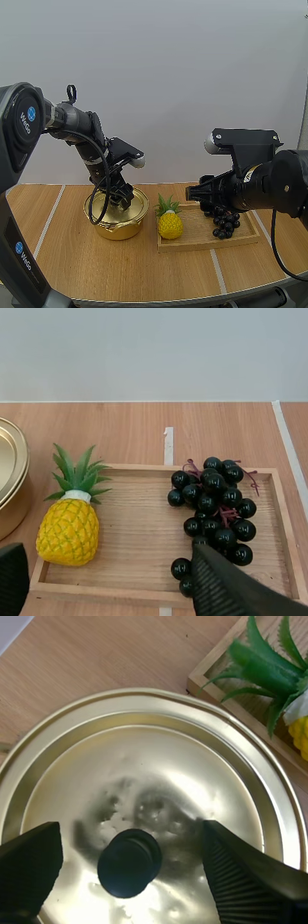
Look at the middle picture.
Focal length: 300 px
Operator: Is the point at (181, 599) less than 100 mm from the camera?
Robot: no
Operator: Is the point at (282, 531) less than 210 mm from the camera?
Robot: no
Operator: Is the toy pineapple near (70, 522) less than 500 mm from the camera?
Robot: yes
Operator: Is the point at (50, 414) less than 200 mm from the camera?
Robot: no
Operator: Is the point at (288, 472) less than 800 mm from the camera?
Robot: yes
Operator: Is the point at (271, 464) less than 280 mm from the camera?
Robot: no
